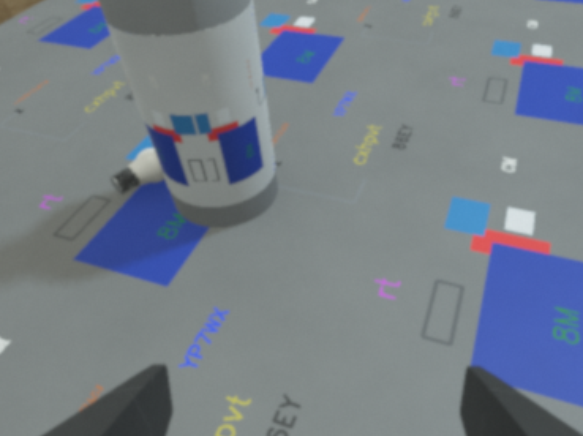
Tell me whether the bottle at (196, 86) is above or below the gripper axis in the wrist view, and how far. A rough figure will do. Say it as you would aloud. Seven centimetres up.
Tell me whether the bulb at (138, 172) is above or below the gripper axis in the wrist view, and how far. A rough figure will do. Say it as you would aloud. Two centimetres up.
Tell me whether the spot at (8, 56) is above or below the gripper axis in the wrist view, and how far. A rough figure will do. Say it as you would aloud. Nine centimetres up.
Which way must you shift to be aligned with the bottle at (196, 86): left or right? Left.
Gripper needs to go left or right to reach the bulb at (138, 172)? Left.
lateral offset of the spot at (8, 56) from the gripper fingers? A rough figure will do. Say it as you would aloud. Twenty-six centimetres to the left.
What's the camera depth reading for the bulb at (138, 172)? A rough figure will do. Say it as you would aloud. Twenty-six centimetres.
